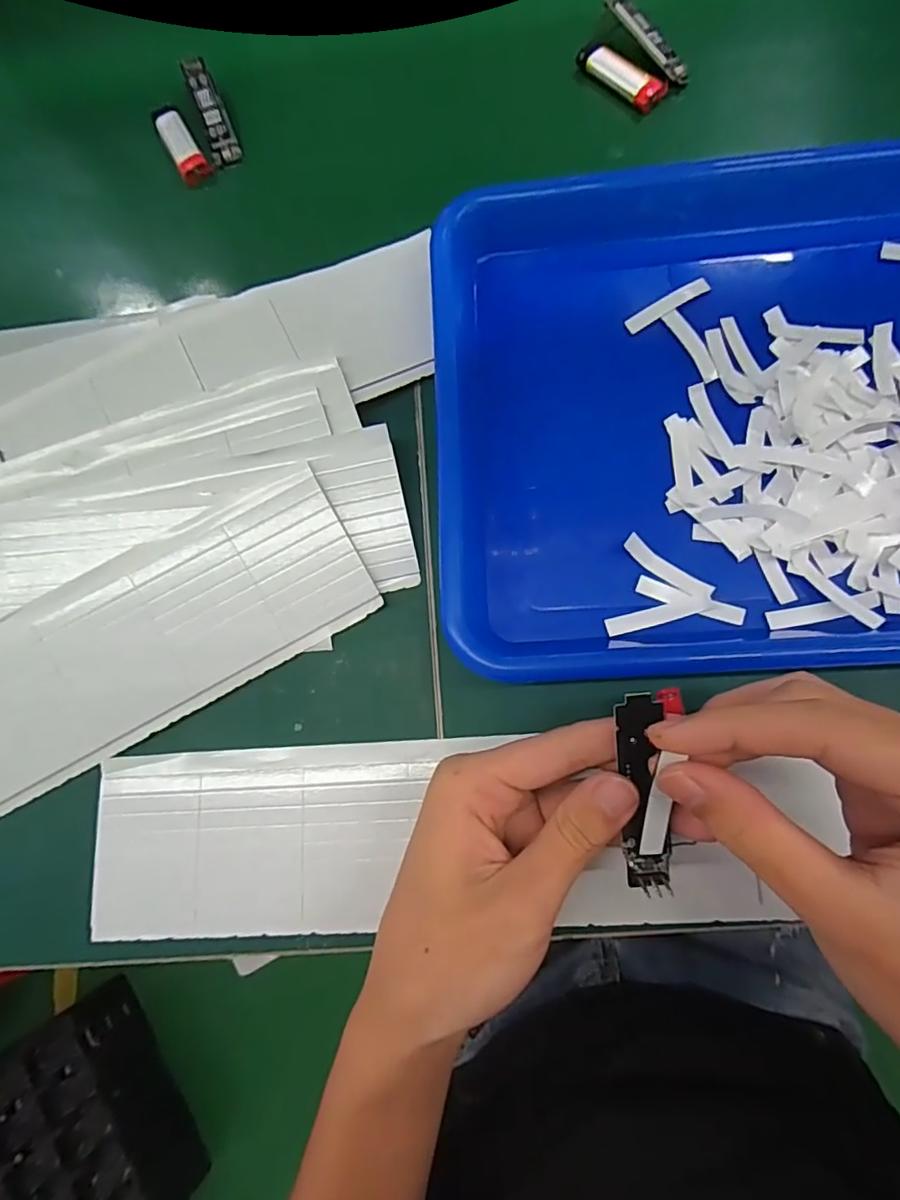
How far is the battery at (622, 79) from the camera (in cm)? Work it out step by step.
Edge pixels: (580, 52), (660, 101)
Actual size ≈ 5.5 cm
Apparent size = sqrt((660 - 580)^2 + (101 - 52)^2) = 94 px
Focal length ≈ 570 px
Distance = focal length * actual size / apparent size = 570 * 5.5 / 94 = 33.4 cm
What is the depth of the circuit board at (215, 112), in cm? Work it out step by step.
Edge pixels: (192, 57), (231, 166)
Actual size ≈ 7.1 cm
Apparent size = sqrt((231 - 192)^2 + (166 - 57)^2) = 116 px
Distance = focal length * actual size / apparent size = 570 * 7.1 / 116 = 34.9 cm
